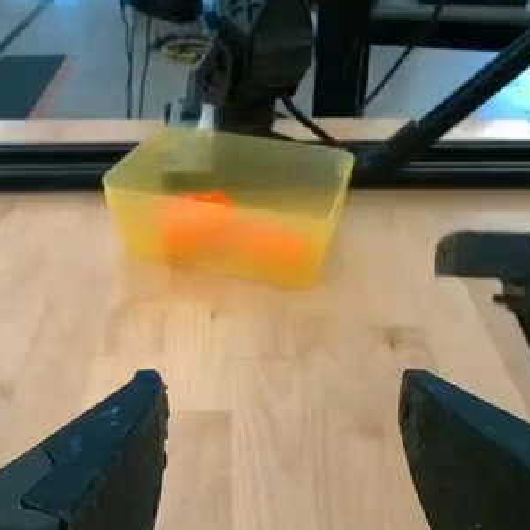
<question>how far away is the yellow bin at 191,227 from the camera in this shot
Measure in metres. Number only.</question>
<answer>0.449</answer>
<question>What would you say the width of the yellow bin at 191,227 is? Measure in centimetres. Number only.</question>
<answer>18.7</answer>
